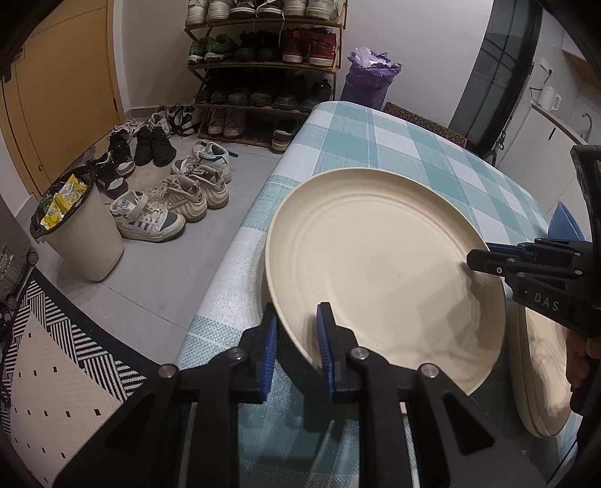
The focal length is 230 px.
Identify whichever of the spot at pixel 406,189 and the spot at pixel 212,211 lies farther from the camera. spot at pixel 212,211
How far does the wooden shoe rack at 262,63 lie from the point of view of this shot in meters? Digits only. 0.693
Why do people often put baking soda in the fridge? To absorb unpleasant smells
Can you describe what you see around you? A large cream plate is tilted up over a table with a checked cloth, with dark gripper parts around it and more cream dishes at the right. Beyond the table, many shoes sit on a rack and on the tiled floor, near a bin with yellow packaging in it. There is also a purple bag by the rack and white cabinets on the right.
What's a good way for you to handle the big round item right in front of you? Hold the plate firmly by its rim and move it slowly so it doesn't slip or knock against anything.
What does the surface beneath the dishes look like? It's a table covered with a blue-green and white checked cloth.
